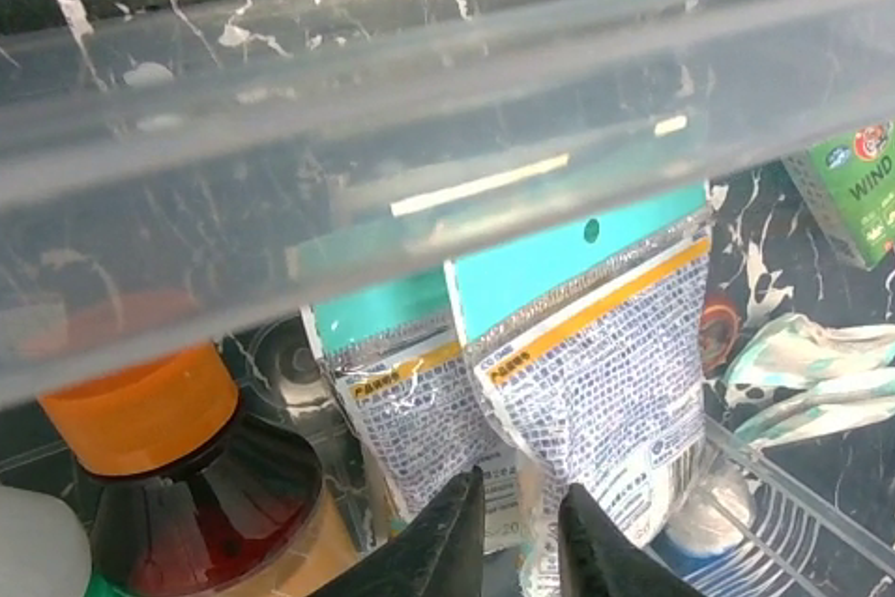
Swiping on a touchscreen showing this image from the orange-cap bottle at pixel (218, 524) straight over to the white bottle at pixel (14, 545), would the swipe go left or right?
Left
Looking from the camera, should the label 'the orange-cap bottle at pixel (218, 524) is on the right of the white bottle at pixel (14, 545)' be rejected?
No
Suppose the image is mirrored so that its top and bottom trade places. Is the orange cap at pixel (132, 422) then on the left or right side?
Left
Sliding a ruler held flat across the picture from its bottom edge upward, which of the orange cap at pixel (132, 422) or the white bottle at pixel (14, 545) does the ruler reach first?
The white bottle
